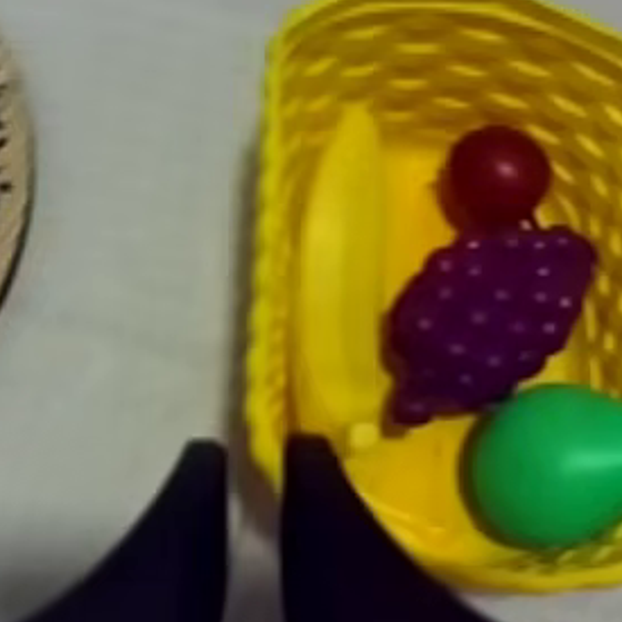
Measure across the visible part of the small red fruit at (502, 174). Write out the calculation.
Real size ≈ 5.0 cm
Edge pixels: (440, 195), (548, 159)
Size in the image = √((548 - 440)² + (195 - 159)²) = 114 px
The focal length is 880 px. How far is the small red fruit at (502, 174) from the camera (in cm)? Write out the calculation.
Distance from the camera = focal length × real size / size in the image = 880 × 5.0 / 114 = 38.6 cm
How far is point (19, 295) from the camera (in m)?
0.35
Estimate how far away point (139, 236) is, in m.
0.37
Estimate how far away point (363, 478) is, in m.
0.34
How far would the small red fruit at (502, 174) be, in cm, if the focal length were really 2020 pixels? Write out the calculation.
Distance from the camera = focal length × real size / size in the image = 2020 × 5.0 / 114 = 88.6 cm
